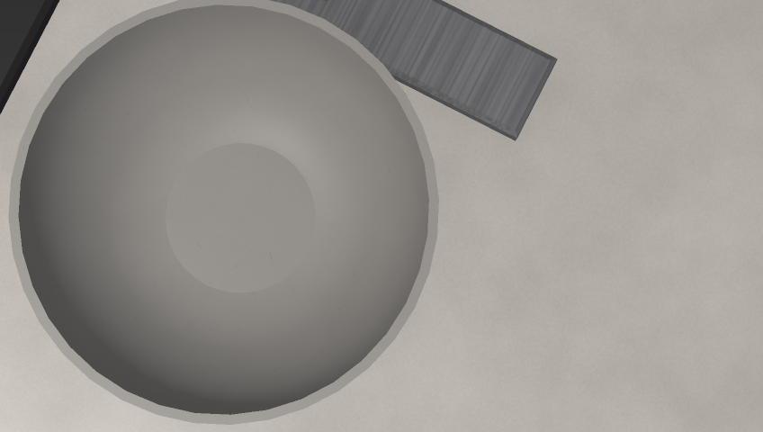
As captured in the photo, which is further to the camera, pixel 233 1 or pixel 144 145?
pixel 144 145

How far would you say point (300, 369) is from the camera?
0.442 metres

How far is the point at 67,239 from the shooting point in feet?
1.460

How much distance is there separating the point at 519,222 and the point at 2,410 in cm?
18.6

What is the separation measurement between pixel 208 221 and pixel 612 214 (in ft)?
0.450

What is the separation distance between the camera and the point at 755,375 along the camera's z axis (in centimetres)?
46.8

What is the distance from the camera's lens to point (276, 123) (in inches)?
18.44

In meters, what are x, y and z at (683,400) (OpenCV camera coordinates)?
(0.102, 0.062, 0.468)

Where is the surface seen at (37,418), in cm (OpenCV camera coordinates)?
(-11.6, 6.8, 46.8)

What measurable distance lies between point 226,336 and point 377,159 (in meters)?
0.077

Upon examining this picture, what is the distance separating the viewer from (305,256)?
0.467 meters

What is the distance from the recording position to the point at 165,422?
0.468 metres

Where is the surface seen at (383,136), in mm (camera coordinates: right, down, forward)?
(1, -26, 446)

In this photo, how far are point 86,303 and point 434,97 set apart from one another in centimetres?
13.3

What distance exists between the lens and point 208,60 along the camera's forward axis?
0.454 meters

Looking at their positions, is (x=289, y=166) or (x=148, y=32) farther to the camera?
(x=289, y=166)

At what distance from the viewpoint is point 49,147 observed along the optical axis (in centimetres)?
43.4

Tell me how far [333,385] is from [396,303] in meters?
0.034

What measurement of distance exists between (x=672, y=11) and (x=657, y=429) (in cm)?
14.3

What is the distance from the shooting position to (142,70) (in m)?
0.447
